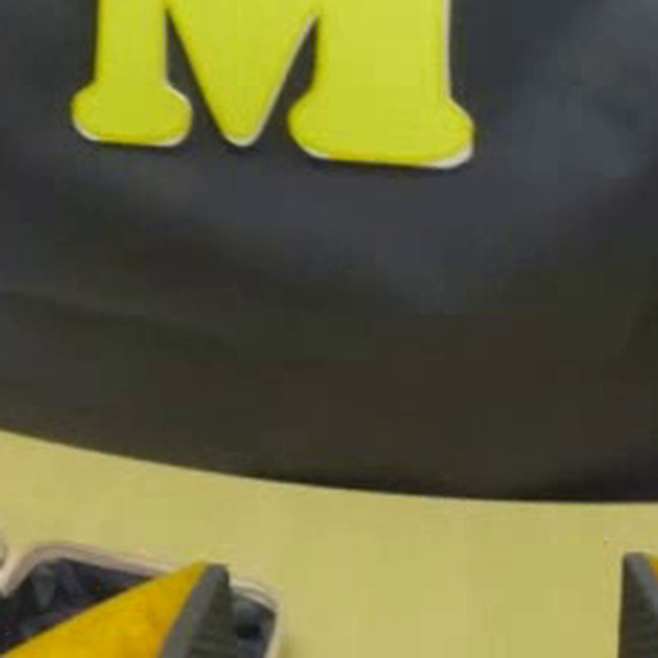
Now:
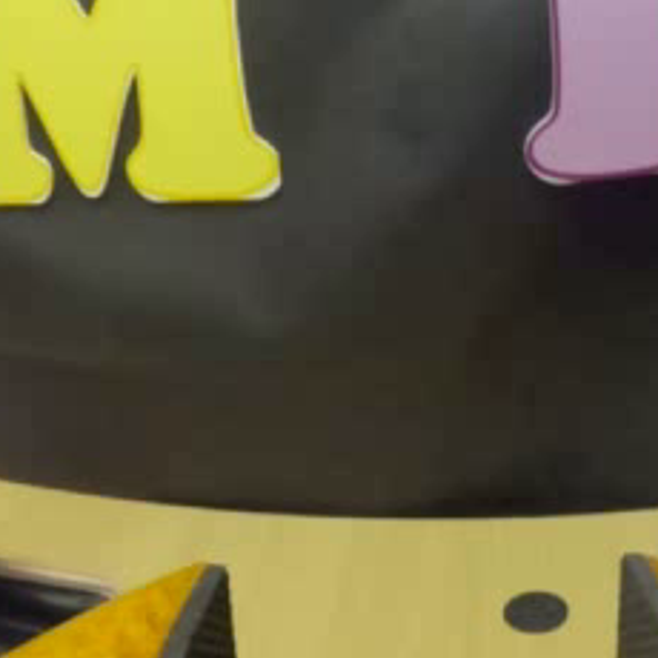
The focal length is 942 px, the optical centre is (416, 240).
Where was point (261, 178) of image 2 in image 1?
[450, 146]
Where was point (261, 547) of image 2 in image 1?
[378, 528]
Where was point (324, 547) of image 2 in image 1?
[447, 529]
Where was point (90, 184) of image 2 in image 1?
[239, 131]
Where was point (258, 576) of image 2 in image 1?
[371, 558]
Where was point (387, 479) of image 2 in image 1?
[499, 463]
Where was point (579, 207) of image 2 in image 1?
out of view
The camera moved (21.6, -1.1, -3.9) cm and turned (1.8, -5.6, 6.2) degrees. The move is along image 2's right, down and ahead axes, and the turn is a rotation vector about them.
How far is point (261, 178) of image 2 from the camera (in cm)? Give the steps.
Match in image 1: (450, 146)
Lens distortion: too large to triangulate
Depth ~ 81.4 cm
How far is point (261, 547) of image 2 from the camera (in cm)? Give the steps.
Match in image 1: (378, 528)
Lens distortion: too large to triangulate
Depth ~ 85.5 cm
